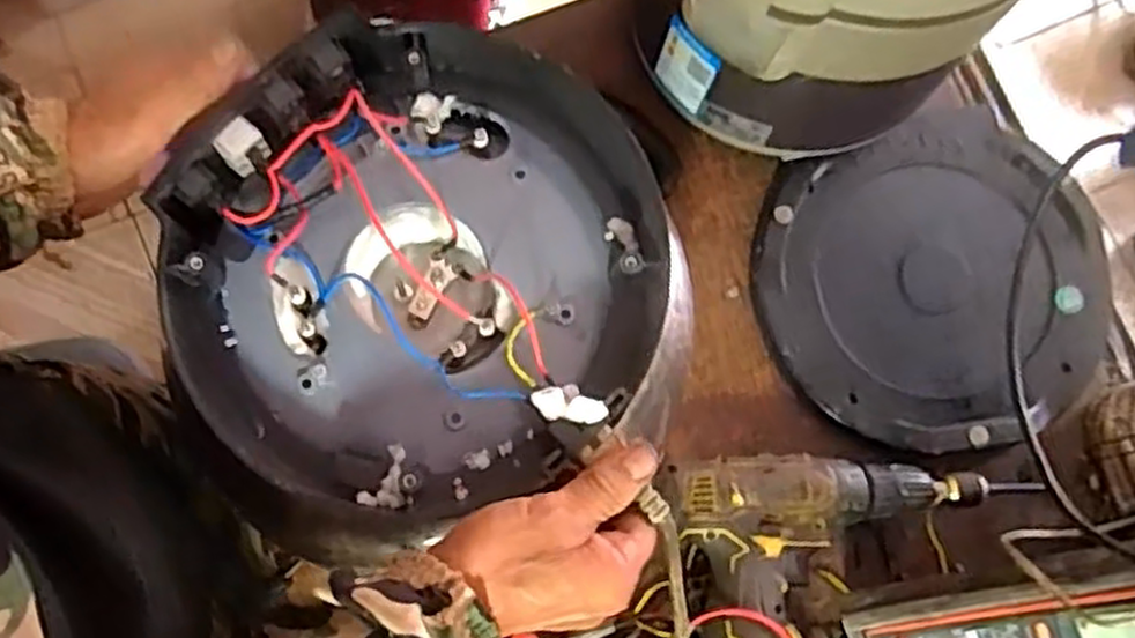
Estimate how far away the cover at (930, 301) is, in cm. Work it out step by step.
Edge pixels: (752, 281), (1110, 281)
Actual span: about 25.1 cm
Span in the image = 1110 - 752 = 358 px
Focal length: about 890 px
Depth = focal length * actual span / span in the image = 890 * 25.1 / 358 = 62.4 cm
